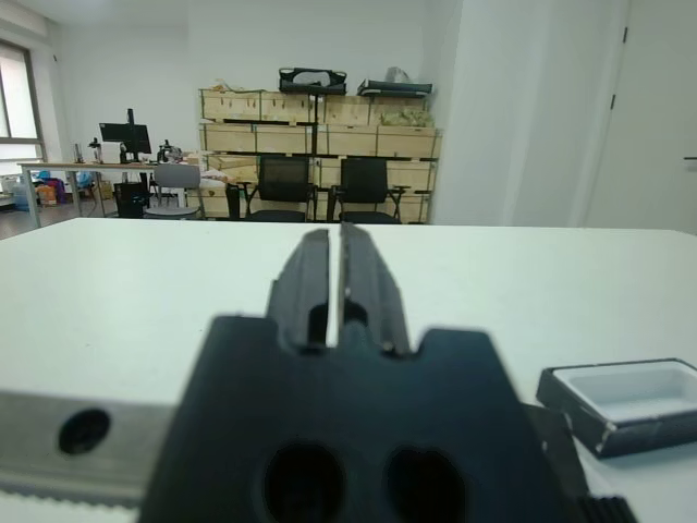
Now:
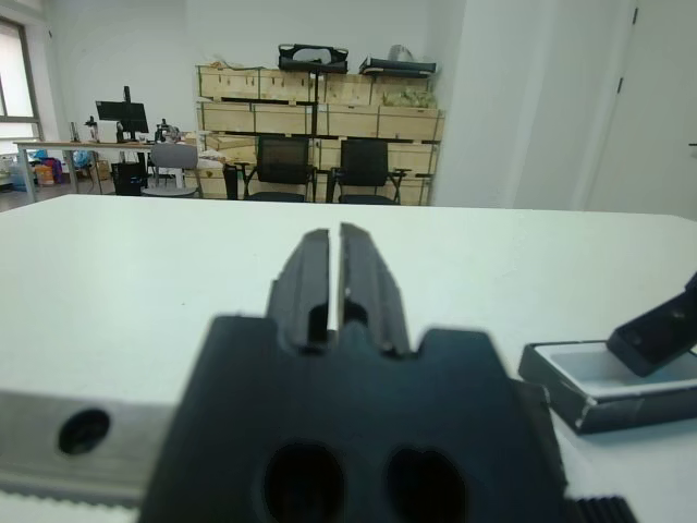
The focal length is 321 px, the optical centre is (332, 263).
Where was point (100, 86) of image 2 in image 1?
[104, 108]
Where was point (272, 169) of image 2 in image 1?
[274, 187]
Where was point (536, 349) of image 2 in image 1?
[554, 373]
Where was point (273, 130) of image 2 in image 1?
[274, 149]
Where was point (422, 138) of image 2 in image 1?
[420, 156]
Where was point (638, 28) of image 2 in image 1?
[630, 47]
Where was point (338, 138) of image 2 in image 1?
[337, 157]
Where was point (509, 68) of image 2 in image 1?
[503, 87]
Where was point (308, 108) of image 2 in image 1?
[308, 128]
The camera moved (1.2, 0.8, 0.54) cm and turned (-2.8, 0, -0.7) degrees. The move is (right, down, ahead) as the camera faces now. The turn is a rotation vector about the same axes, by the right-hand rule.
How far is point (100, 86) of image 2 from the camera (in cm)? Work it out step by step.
Match in image 1: (104, 108)
Lens distortion: small
With the camera's turn undone = (104, 108) rotated by (2.8, 0, 0.7) degrees = (100, 85)
Disparity in y = 85 − 86 = -1 px, too small to triangulate
Depth ≈ 388.7 cm
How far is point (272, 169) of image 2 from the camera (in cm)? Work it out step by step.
Match in image 1: (274, 187)
Lens distortion: small
With the camera's turn undone = (274, 187) rotated by (2.8, 0, 0.7) degrees = (274, 170)
Disparity in x = 274 − 272 = 2 px, too small to triangulate
Depth ≈ 283.1 cm
